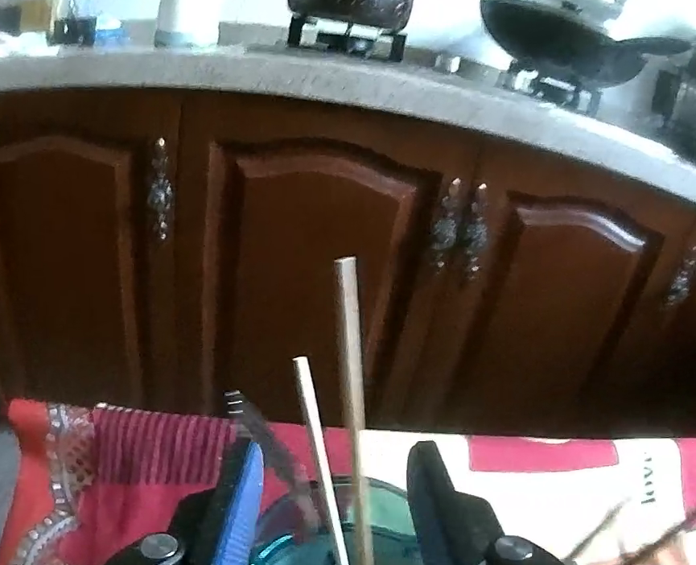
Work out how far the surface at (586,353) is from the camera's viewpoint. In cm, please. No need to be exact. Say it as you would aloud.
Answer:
seventy-nine centimetres
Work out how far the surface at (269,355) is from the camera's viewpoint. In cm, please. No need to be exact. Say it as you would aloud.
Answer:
seventy-nine centimetres
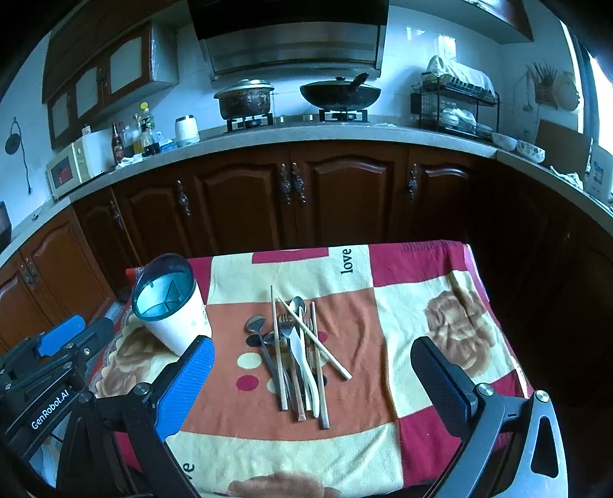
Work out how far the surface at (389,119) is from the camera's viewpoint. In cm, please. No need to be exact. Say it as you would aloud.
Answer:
one hundred five centimetres
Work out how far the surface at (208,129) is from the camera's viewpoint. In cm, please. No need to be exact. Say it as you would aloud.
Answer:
one hundred seven centimetres
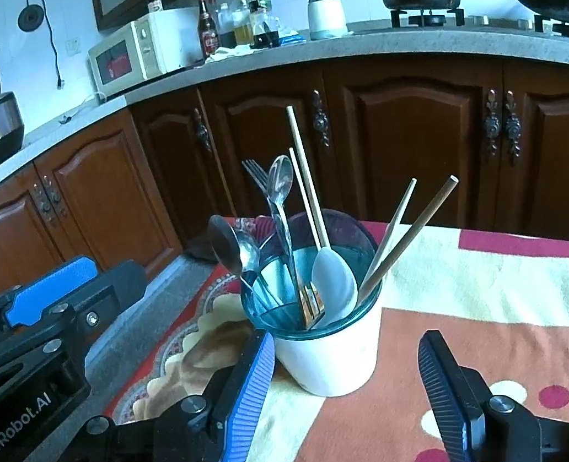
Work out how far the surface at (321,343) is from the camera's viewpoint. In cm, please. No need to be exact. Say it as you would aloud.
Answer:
twenty-four centimetres
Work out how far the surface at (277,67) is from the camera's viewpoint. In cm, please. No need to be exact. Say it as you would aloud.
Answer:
seventy-seven centimetres
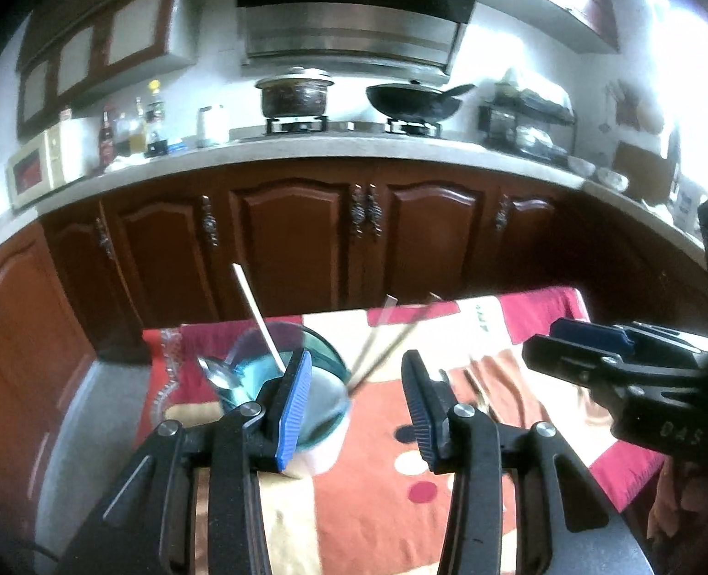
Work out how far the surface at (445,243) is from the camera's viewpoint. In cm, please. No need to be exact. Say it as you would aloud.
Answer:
eighty centimetres
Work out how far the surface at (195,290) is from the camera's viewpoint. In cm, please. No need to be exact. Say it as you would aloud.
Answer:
seventy-eight centimetres
